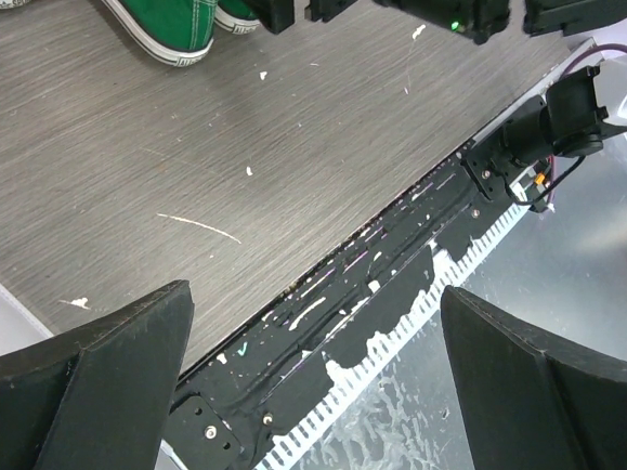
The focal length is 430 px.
[request] how far apart pixel (x=264, y=342) and pixel (x=152, y=17)
(Unit: meters) Return JSON.
[reply] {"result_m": 0.299}
[request] What's nearer the camera in this picture, pixel (x=600, y=289) or pixel (x=30, y=237)? Return JSON.
[reply] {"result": "pixel (x=30, y=237)"}
[request] I'd like to know the distance between pixel (x=600, y=289) and pixel (x=587, y=117). (Unit: meters) Return JSON.
[reply] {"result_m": 0.300}
[request] In this photo, does pixel (x=275, y=428) lie less than 1 m from the point the shot was taken from? Return JSON.
[reply] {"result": true}
[request] What's the camera's distance to pixel (x=270, y=98), in meters? Return JSON.
[reply] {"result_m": 0.445}
[request] Quick one: depth of pixel (x=152, y=17), in meters? Return JSON.
[reply] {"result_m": 0.355}
[request] How far is pixel (x=30, y=237) from pixel (x=270, y=98), in meters? Return JSON.
[reply] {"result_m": 0.254}
[request] What distance separates pixel (x=587, y=117) from the camera, in meters? Return JSON.
[reply] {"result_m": 0.449}
